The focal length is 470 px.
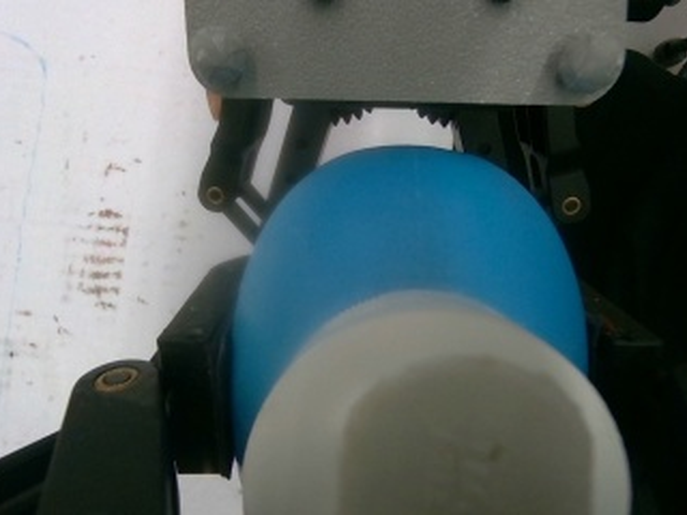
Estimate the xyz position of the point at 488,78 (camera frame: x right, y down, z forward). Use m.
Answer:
(0.026, -0.032, 0.084)

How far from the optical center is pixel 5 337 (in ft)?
1.103

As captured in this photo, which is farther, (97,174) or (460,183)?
(97,174)

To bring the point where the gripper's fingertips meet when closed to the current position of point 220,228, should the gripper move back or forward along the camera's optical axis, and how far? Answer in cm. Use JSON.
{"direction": "forward", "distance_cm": 22.6}

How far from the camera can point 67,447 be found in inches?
2.19

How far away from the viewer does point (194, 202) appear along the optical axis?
0.339 metres

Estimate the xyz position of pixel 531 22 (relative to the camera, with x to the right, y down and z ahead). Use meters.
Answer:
(0.032, -0.040, 0.080)

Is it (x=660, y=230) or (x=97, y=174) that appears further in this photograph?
(x=660, y=230)

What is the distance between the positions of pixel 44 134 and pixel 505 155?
34.0 cm

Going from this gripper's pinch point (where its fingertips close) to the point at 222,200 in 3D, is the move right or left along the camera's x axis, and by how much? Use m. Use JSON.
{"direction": "left", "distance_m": 0.043}

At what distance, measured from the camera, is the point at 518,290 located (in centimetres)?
6.3

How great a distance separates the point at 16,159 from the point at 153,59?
0.125m

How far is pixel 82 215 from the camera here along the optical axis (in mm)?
337

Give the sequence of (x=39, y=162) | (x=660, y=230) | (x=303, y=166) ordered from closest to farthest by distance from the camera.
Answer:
(x=303, y=166)
(x=39, y=162)
(x=660, y=230)

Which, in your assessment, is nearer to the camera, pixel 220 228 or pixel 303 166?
pixel 303 166

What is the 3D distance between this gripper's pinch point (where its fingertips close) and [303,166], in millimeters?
41

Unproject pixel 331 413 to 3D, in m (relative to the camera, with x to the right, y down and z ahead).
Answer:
(-0.001, 0.017, 0.051)

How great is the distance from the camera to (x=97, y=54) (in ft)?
1.108

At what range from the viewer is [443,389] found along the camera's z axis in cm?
5.0

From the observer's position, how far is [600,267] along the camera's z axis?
1.341 feet

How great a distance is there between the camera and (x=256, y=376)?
0.068 meters

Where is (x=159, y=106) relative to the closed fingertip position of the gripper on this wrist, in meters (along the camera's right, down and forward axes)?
(-0.143, -0.118, 0.225)

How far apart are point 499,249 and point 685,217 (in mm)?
387

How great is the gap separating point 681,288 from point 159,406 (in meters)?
0.403

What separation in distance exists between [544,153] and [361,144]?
0.232m

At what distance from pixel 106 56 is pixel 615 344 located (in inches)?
14.92

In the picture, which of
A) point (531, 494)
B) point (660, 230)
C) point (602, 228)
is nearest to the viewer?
point (531, 494)
